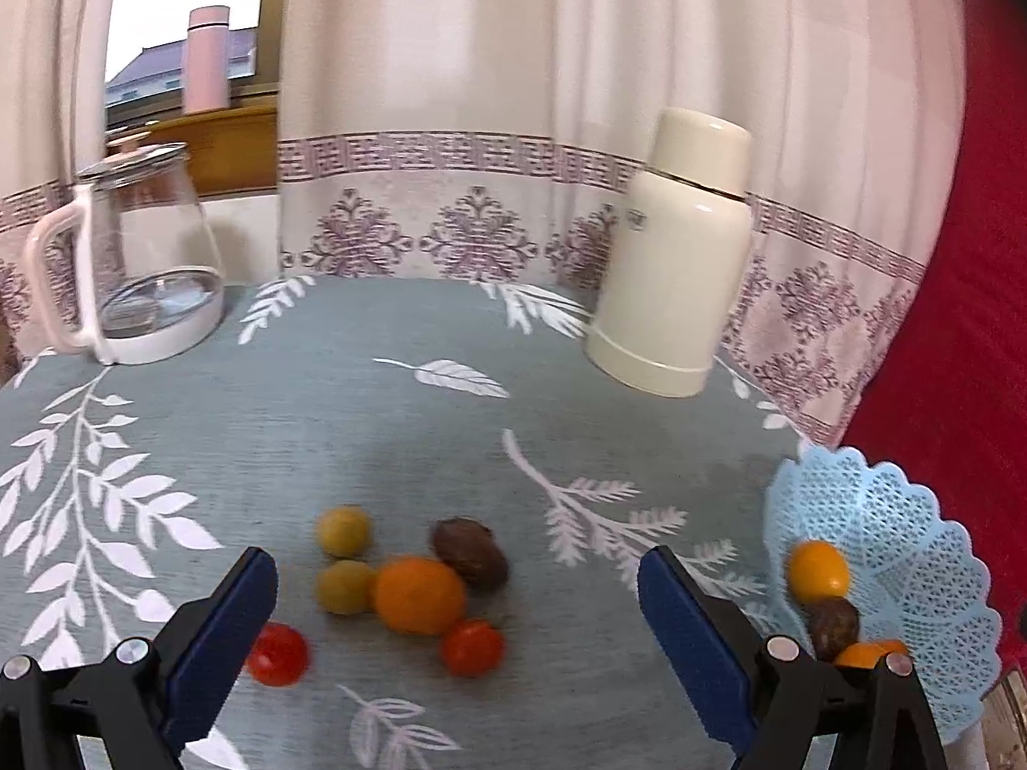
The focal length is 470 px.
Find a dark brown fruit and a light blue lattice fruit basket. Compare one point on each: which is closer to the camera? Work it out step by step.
Dark brown fruit: at (464, 544), depth: about 20.5 cm
Light blue lattice fruit basket: at (845, 489), depth: about 24.1 cm
Compare the depths: 20.5 < 24.1
Closer to the camera: dark brown fruit
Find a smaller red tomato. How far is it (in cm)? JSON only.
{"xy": [277, 658], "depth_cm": 16.2}
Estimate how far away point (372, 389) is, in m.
0.344
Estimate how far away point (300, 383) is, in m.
0.346
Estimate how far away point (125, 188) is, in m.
0.289
